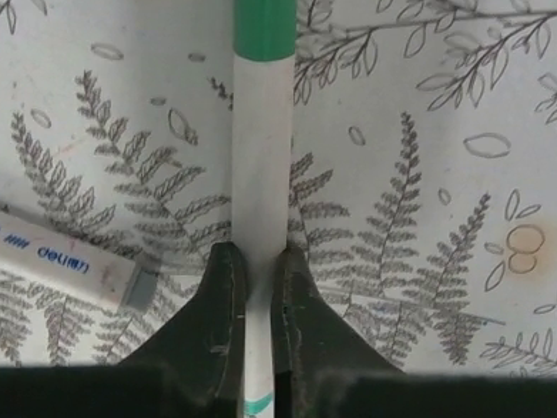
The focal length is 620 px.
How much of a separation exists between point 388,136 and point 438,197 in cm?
2.0

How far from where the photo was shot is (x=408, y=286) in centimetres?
15.6

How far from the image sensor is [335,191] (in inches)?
5.72

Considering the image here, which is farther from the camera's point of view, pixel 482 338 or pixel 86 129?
pixel 482 338

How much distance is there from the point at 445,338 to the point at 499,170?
48mm

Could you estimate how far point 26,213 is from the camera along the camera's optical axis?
15.0 centimetres

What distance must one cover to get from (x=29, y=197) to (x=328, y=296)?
78mm

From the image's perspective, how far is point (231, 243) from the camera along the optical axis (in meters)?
0.142

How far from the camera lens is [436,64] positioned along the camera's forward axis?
13.2 centimetres

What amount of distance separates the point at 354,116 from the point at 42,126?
0.234ft

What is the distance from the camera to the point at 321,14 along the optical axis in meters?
0.128

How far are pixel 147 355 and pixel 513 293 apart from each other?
0.106 m

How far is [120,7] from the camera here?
12.8cm

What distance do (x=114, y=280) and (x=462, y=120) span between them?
8.8 cm

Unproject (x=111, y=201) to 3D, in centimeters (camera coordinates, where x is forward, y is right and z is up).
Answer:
(14.8, -4.0, 0.2)

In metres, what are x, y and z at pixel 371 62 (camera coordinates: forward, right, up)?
(0.132, 0.020, 0.032)

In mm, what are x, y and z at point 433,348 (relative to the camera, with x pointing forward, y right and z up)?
(165, 41, -37)

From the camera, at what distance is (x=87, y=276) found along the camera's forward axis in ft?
0.475

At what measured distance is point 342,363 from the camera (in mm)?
82

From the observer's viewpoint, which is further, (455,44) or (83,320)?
(83,320)

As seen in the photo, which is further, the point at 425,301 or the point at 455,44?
the point at 425,301
